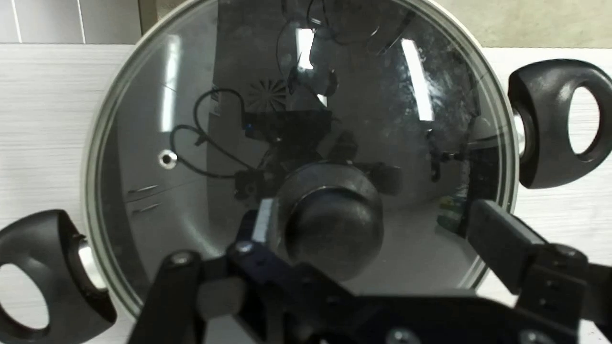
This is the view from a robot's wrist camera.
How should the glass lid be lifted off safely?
Grip its central knob and lift gently.
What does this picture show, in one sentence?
A camera on a robot gripper looks down at a two-handled pot with a glass lid and a round black knob, standing on a pale surface.
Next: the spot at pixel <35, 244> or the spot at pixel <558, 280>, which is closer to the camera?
spot at pixel <558, 280>
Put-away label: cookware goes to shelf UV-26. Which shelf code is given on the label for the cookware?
UV-26
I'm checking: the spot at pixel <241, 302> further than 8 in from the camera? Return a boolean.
false
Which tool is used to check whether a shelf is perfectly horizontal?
A spirit level
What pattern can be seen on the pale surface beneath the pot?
It has fine, thin streaks running across it.
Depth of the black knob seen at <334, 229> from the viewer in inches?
6.0
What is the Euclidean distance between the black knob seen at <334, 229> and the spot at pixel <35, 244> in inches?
6.7
